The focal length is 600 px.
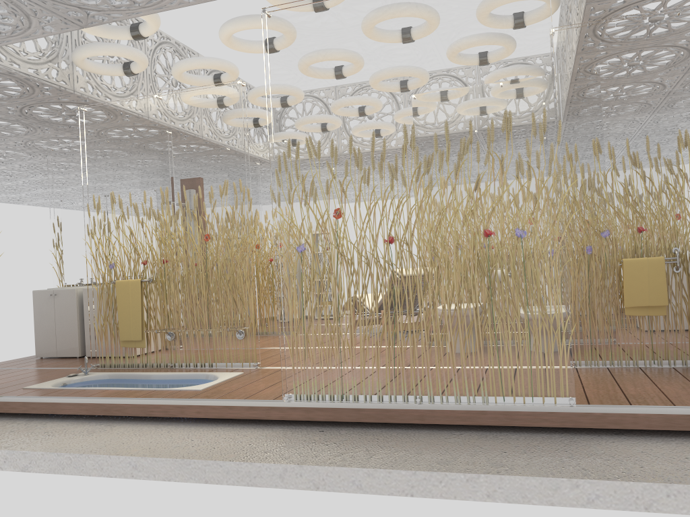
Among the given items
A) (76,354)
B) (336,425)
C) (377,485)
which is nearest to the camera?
(377,485)

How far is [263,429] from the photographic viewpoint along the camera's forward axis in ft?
12.8

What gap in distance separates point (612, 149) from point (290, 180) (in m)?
2.44

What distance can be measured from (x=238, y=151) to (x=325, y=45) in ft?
6.00

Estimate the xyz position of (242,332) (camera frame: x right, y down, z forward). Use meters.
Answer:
(-0.93, 0.67, 5.38)

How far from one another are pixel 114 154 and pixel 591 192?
433 centimetres

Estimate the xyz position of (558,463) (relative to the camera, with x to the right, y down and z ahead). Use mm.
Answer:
(1058, 1015, 2955)

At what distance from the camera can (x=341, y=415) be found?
381cm

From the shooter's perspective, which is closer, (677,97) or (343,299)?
(343,299)

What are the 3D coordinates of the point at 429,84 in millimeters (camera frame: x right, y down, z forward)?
(511, -1053, 3614)

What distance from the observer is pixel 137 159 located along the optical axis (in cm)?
573

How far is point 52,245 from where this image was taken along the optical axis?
7.60m

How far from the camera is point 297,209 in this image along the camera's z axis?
12.7 feet

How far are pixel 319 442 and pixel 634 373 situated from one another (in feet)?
7.55

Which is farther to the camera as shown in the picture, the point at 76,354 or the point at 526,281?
the point at 76,354

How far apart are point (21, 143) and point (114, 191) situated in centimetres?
327

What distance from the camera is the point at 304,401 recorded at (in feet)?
12.7

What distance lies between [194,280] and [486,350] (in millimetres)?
3029

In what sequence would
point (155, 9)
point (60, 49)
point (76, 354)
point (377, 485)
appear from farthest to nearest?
point (76, 354) > point (60, 49) > point (155, 9) > point (377, 485)

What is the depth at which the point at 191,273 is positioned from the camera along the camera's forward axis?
5.55m

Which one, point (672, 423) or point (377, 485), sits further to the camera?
point (672, 423)

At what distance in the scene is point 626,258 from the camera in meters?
4.32

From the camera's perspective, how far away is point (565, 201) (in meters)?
4.55
